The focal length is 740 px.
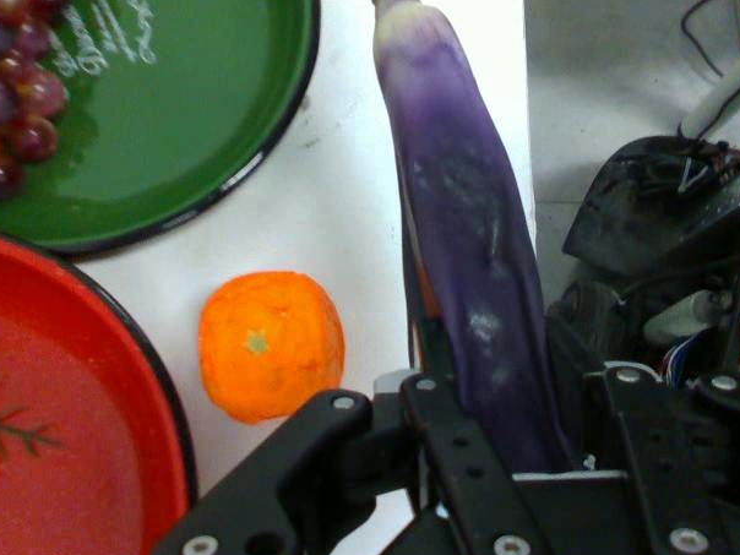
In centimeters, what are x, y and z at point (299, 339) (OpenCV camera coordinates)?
(-2.7, 2.4, 27.9)

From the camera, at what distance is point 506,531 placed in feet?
0.314

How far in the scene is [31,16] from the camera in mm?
328

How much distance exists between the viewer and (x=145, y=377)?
28.9cm

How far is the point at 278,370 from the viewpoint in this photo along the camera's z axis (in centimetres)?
27.6

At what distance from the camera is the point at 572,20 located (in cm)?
97.0

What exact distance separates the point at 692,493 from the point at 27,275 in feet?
0.872

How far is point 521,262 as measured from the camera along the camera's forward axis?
0.182 metres

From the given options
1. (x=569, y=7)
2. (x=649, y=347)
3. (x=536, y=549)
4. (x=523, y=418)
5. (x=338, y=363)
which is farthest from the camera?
(x=569, y=7)

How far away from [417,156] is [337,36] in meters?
0.193

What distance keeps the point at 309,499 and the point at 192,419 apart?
203 mm

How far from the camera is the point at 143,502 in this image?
1.001 feet

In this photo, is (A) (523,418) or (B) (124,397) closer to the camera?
(A) (523,418)

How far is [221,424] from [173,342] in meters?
0.042

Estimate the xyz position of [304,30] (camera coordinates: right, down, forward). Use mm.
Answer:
(-30, -112, 337)

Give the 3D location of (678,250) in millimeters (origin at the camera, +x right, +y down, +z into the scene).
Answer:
(301, -26, 726)

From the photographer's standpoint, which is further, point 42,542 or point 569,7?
point 569,7

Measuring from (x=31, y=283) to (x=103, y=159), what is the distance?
6.8 centimetres

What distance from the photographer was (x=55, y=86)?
0.333 metres

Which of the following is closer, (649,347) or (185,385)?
(185,385)

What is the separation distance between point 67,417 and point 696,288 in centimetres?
60.7

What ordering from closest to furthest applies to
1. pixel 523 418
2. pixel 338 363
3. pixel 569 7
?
pixel 523 418 < pixel 338 363 < pixel 569 7

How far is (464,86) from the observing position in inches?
7.69
